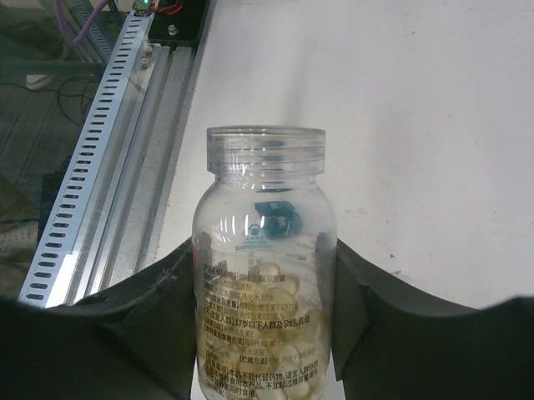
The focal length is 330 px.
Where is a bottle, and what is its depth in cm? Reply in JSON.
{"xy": [265, 237], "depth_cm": 9.5}
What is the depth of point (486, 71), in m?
0.394
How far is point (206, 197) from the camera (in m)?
0.108
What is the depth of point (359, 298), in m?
0.088
